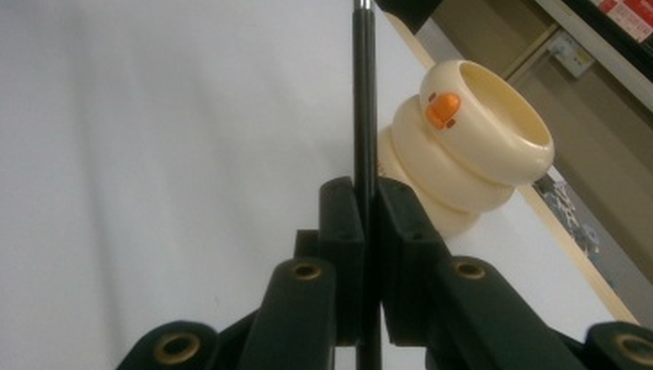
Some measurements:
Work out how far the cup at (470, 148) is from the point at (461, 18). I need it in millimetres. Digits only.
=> 1437
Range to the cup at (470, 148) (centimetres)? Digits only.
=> 23
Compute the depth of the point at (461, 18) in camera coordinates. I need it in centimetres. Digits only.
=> 146
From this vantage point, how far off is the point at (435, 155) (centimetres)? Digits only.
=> 24
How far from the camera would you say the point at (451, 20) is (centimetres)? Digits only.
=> 148
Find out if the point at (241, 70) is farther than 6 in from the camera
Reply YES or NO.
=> YES
